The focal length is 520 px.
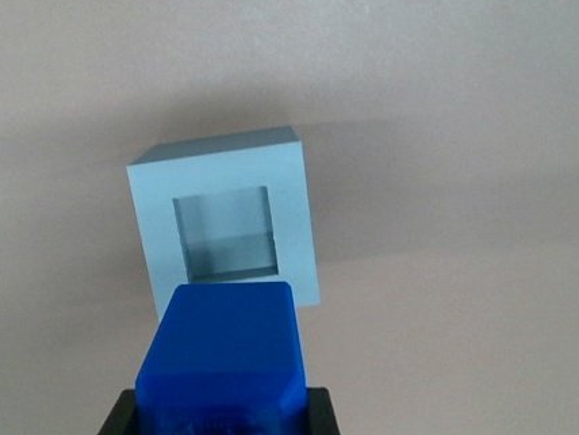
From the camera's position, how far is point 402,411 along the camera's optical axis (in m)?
0.407

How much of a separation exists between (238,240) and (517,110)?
205mm

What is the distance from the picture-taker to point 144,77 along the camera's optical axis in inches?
12.90

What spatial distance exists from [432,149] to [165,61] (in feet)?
0.600

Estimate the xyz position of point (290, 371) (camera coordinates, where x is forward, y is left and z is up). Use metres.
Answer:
(0.143, 0.000, -0.042)

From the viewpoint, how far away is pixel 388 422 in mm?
409

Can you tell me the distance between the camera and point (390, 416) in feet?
1.336

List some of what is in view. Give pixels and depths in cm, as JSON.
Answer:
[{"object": "table", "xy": [499, 58], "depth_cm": 33.9}]

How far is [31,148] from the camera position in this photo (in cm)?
33.5

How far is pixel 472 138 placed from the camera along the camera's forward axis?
35.2cm

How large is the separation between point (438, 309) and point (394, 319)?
0.033 m

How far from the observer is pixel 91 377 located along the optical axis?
38.3 cm

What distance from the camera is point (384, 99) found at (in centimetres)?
34.1

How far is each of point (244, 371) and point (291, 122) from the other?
0.226 m

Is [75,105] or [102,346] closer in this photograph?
[75,105]

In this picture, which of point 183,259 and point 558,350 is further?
point 558,350

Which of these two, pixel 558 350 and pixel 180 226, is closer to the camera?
pixel 180 226

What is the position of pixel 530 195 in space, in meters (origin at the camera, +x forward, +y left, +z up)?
(0.366, -0.165, 0.015)
